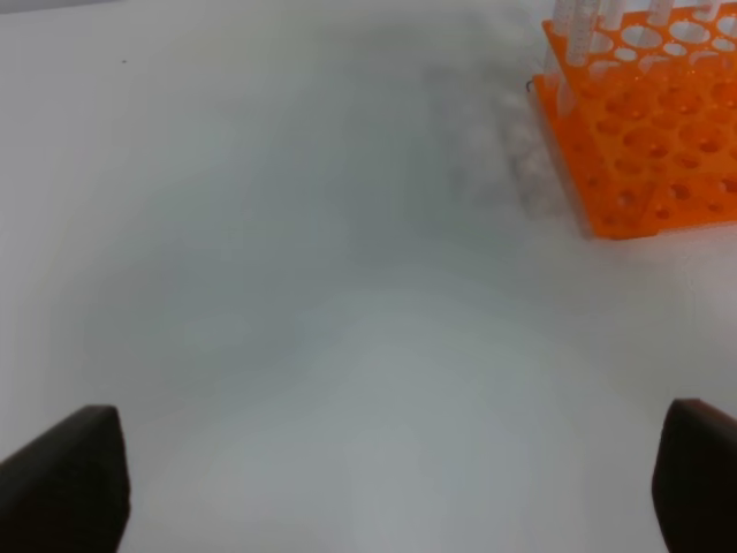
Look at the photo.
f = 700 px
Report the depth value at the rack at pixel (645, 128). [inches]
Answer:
16.7 inches
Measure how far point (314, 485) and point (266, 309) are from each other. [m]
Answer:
0.107 metres
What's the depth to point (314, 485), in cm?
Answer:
33.2 centimetres
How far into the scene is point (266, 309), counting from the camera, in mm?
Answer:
397 millimetres
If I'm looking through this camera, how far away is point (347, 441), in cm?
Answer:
34.6 centimetres
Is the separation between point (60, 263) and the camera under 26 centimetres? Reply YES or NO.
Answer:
NO
